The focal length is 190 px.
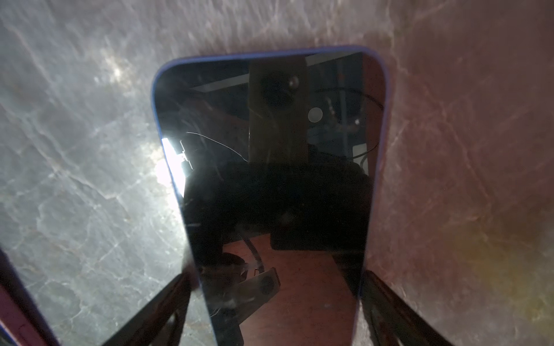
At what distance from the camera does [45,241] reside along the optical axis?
0.288 feet

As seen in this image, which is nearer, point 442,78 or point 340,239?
point 442,78

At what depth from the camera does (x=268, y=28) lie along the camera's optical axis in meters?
0.06

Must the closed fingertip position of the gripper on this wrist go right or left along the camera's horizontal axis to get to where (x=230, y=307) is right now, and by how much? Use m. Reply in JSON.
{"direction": "left", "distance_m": 0.023}

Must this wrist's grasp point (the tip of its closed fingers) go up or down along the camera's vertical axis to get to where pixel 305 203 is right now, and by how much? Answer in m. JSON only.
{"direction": "up", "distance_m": 0.038}

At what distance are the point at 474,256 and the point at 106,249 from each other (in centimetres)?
17.3

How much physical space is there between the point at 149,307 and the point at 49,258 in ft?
0.21

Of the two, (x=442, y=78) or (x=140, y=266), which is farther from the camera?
(x=140, y=266)

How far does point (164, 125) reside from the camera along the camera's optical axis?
0.07 metres

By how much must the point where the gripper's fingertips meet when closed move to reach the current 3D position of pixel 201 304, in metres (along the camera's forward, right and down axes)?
(0.006, -0.039, 0.015)

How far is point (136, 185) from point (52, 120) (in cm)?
3.4

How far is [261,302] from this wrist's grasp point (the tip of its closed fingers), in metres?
0.01

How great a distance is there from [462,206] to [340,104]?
0.07 metres

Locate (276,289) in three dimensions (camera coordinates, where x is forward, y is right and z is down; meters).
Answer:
(0.095, 0.001, 0.054)

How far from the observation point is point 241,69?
6.3 cm

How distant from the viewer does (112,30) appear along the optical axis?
0.06 metres

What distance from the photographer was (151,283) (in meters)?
0.10

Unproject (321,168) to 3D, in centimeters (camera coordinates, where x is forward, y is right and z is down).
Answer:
(7.5, 1.8, -0.1)

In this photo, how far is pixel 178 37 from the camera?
0.06 m

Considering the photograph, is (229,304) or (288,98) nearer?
(288,98)

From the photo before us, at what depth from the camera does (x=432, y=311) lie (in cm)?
10.5

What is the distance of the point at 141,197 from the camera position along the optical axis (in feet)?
0.26

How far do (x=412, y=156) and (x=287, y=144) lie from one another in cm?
4.9

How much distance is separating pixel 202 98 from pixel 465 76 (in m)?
0.09

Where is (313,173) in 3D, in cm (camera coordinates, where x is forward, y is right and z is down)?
(7.6, 1.5, 0.1)
